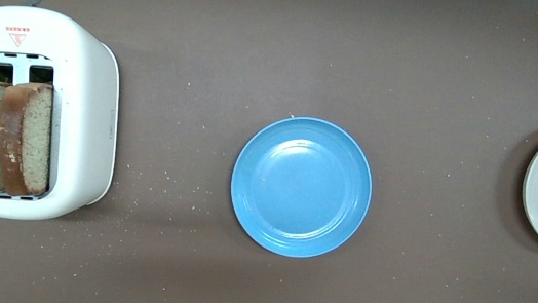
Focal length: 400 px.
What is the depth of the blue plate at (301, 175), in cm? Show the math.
Physical size ≈ 19.7 cm
Edge pixels: (251, 237), (351, 137)
Size in the image = √((351 − 251)² + (237 − 137)²) = 141 px
Distance from the camera = focal length × physical size / size in the image = 400 × 19.7 / 141 = 55.9 cm
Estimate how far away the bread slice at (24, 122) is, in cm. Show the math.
Physical size ≈ 10.0 cm
Edge pixels: (21, 195), (27, 83)
Size in the image = √((27 − 21)² + (195 − 83)²) = 112 px
Distance from the camera = focal length × physical size / size in the image = 400 × 10.0 / 112 = 35.7 cm
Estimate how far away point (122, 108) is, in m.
0.566
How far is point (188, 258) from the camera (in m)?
0.584
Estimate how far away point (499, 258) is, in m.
0.602
